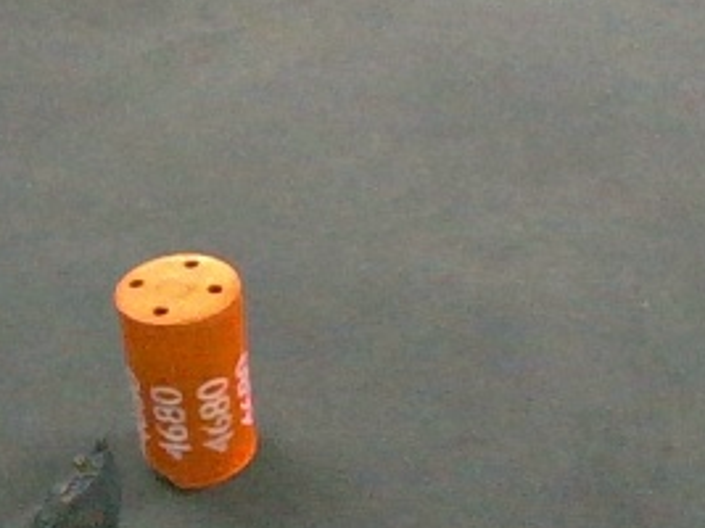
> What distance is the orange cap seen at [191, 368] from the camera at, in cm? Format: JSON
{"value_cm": 38.0}
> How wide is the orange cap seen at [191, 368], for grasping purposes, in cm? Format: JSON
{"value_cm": 4.2}
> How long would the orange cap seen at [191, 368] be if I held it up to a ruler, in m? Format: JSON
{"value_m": 0.091}
